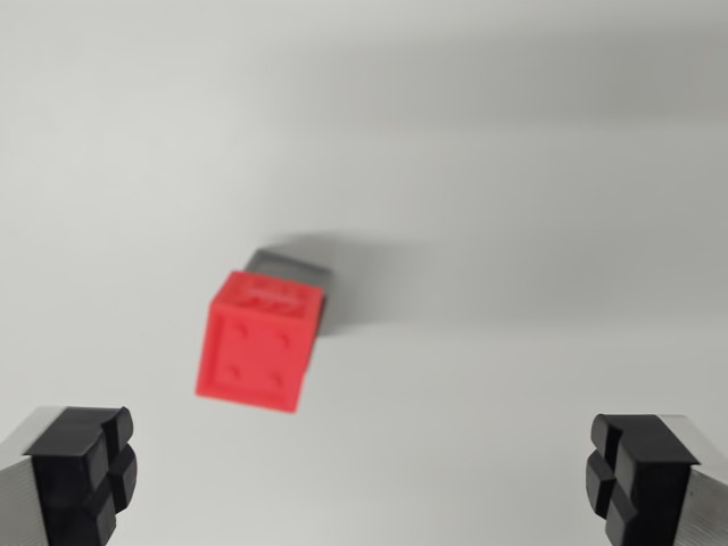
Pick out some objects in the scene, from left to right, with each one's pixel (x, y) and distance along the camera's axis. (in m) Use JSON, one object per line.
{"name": "red plastic cube", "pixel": [262, 329], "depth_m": 0.298}
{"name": "gray block", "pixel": [264, 262], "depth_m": 0.379}

